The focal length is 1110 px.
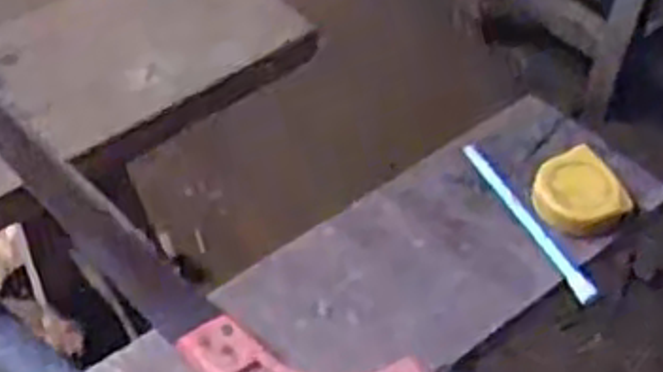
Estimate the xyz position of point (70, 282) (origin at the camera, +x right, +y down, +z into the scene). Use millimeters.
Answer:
(-154, 57, 659)

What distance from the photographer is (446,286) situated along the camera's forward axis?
69.0cm

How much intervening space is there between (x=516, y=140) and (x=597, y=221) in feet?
0.36

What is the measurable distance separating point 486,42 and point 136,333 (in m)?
1.01

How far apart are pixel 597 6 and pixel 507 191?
728 millimetres

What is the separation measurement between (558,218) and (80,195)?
304 mm

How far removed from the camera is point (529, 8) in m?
1.48

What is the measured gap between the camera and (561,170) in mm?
722

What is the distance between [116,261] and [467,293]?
8.50 inches

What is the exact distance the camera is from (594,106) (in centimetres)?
143.6

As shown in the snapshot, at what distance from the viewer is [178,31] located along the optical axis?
846 mm

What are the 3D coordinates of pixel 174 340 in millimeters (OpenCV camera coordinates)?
(-90, 89, 638)

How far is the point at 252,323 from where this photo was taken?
0.66m

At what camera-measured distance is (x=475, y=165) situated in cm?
75.6

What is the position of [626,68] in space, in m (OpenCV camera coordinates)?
(0.365, -0.145, 1.375)

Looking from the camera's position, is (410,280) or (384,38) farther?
(384,38)

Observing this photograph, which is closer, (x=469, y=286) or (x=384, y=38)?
(x=469, y=286)

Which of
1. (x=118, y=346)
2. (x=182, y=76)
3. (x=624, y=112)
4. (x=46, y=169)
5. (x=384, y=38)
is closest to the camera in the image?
(x=118, y=346)

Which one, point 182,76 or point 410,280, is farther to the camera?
point 182,76

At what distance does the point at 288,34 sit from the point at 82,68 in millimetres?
165

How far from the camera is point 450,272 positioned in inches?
27.42

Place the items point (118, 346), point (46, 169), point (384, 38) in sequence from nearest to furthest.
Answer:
point (118, 346)
point (46, 169)
point (384, 38)

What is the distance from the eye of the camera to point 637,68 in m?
1.36
